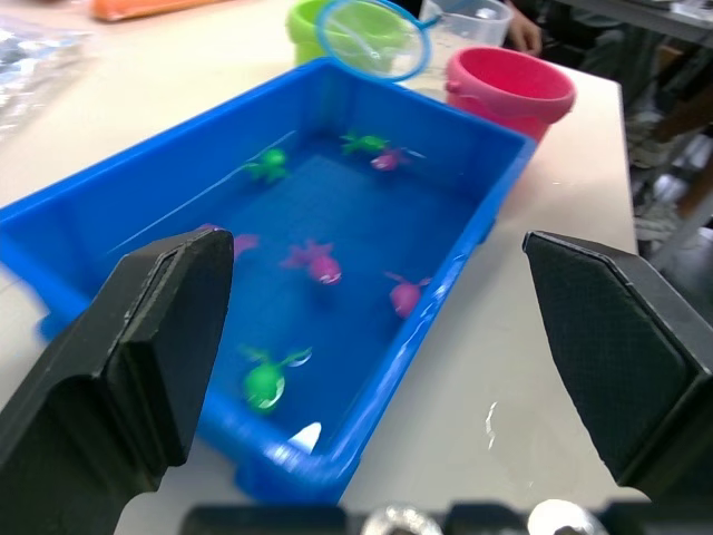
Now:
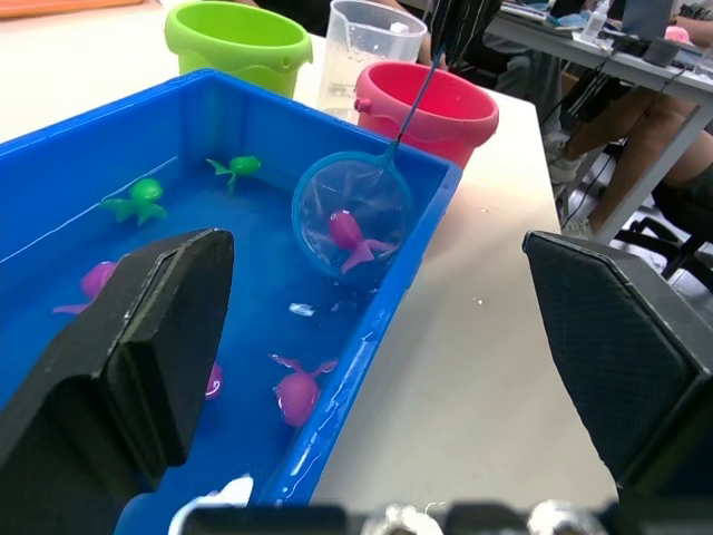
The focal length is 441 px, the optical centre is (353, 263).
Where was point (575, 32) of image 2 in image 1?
[675, 4]
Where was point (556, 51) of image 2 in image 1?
[650, 24]
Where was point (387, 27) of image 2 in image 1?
[475, 13]
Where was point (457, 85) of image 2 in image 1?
[537, 66]
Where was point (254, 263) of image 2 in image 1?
[358, 216]
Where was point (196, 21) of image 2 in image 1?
[312, 15]
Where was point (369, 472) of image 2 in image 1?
[447, 370]
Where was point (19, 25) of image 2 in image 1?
[161, 21]
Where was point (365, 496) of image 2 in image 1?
[445, 385]
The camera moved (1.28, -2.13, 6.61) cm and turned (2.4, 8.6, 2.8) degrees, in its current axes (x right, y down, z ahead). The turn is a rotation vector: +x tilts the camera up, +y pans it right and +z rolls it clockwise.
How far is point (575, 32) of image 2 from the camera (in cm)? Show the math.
Match in image 1: (675, 4)
Lens distortion: small
Corrected for the turn = (675, 4) rotated by (-2.4, -8.6, -2.8) degrees = (566, 37)
Disparity in x = 566 − 575 = -9 px, too small to triangulate
Estimated depth ≈ 107.0 cm
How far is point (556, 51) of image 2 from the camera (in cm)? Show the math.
Match in image 1: (650, 24)
Lens distortion: small
Corrected for the turn = (650, 24) rotated by (-2.4, -8.6, -2.8) degrees = (547, 54)
Disparity in x = 547 − 556 = -9 px, too small to triangulate
Estimated depth ≈ 106.2 cm
